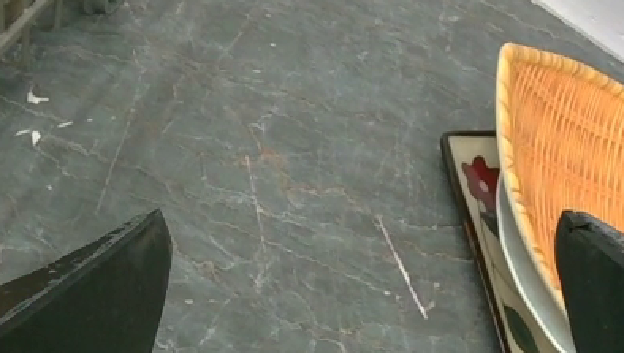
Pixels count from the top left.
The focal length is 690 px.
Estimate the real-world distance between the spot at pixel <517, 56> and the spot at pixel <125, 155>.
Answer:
Approx. 9.0 in.
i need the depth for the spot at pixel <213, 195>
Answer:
Approx. 15.7 in.
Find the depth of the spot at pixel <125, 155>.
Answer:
Approx. 15.5 in.
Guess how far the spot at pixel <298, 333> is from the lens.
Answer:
Approx. 14.8 in.
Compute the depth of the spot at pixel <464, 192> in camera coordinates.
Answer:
Approx. 17.1 in.
